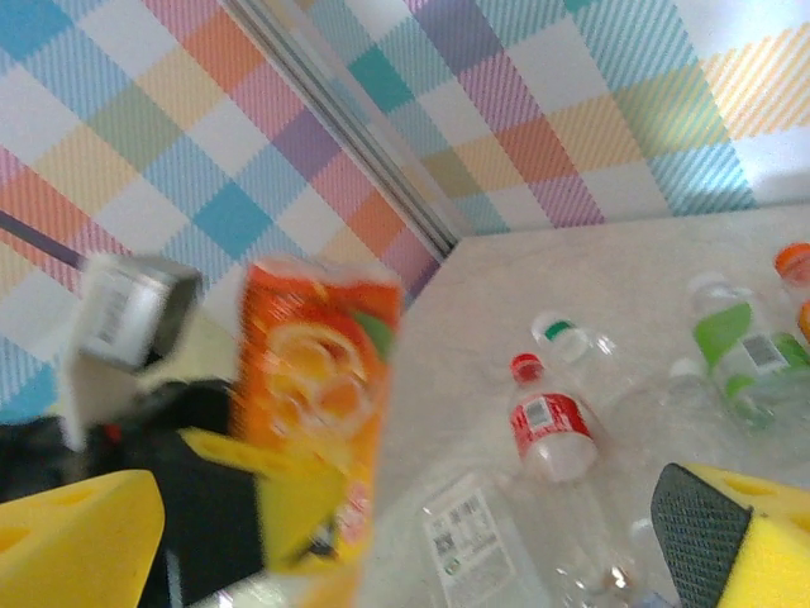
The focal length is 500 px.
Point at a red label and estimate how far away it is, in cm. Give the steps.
Position in the image: (541, 414)
Edge pixels: (512, 430), (578, 412)
Size in pixels = √((578 − 512)² + (430 − 412)²) = 68 px
Physical size ≈ 5.7 cm
Distance from the camera = focal length × physical size ÷ size in pixels = 500 × 5.7 ÷ 68 = 41.9 cm
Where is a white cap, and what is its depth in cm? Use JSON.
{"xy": [685, 366], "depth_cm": 39.1}
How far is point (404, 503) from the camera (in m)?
0.535
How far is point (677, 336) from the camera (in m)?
0.454
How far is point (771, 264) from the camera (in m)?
0.440
